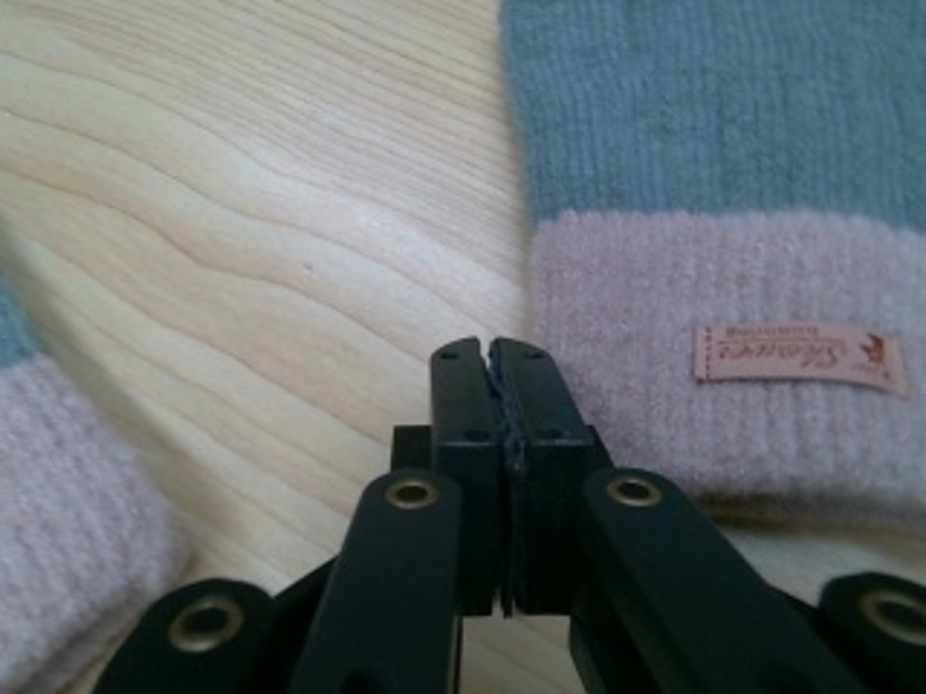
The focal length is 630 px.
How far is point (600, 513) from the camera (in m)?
0.066
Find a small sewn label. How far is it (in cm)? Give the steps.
Location: (797, 357)
Edges: (694, 347), (902, 362)
Span in pixels = sqrt((902 - 694)**2 + (362 - 347)**2) = 209 px
Real span ~ 3.5 cm
Distance from the camera = focal length * real span / span in pixels = 630 * 3.5 / 209 = 10.6 cm
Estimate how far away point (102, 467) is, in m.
0.111
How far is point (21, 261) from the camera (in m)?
0.141
